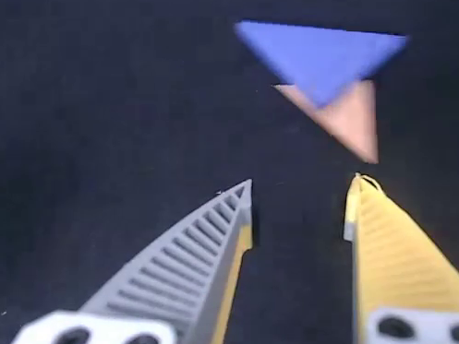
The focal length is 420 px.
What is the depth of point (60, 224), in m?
0.18
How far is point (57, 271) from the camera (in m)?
0.18
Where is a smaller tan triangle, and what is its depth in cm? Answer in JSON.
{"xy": [347, 118], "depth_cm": 17.0}
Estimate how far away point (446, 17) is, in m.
0.17
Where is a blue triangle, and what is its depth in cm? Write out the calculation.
Position in the image: (319, 60)
Edge pixels: (314, 104), (321, 28)
Size in pixels = √((321 - 314)² + (104 - 28)²) = 76 px
True size ≈ 3.0 cm
Depth = focal length × true size / size in pixels = 420 × 3.0 / 76 = 16.6 cm
